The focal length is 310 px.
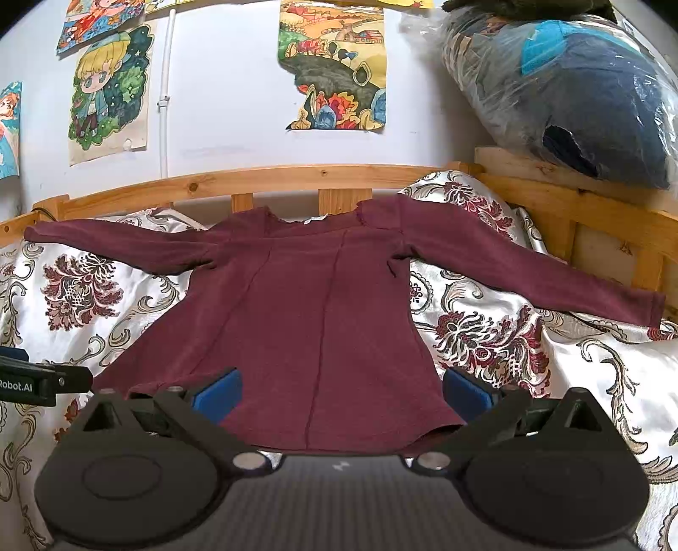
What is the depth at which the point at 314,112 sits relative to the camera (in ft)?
2.156

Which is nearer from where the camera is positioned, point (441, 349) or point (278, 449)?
point (278, 449)

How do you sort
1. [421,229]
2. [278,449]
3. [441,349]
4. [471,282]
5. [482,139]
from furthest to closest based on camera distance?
[482,139], [421,229], [471,282], [441,349], [278,449]

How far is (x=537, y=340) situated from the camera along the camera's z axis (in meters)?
0.275

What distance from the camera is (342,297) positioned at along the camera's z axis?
422mm

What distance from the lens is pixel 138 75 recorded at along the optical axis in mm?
517

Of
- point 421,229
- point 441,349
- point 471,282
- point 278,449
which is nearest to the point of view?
point 278,449

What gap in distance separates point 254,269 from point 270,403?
10.55 inches

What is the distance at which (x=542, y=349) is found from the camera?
26.5cm

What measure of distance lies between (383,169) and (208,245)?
1.347 feet

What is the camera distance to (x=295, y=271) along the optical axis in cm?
47.7

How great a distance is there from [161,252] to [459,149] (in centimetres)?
76.0

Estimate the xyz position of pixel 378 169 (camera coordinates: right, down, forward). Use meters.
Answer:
(0.079, -0.281, 0.665)

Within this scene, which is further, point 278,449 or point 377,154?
point 377,154

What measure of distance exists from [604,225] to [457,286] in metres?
0.269

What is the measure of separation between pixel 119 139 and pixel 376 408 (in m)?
0.833

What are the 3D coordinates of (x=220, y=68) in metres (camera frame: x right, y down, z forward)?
(-0.294, -0.546, 0.568)

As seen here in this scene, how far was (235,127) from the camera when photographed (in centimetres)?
63.8

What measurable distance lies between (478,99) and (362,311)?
505 mm

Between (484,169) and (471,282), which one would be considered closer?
(471,282)

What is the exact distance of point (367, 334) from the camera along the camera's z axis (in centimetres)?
36.0

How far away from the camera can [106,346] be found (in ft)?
1.144

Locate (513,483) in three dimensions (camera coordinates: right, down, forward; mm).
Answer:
(31, 34, 43)
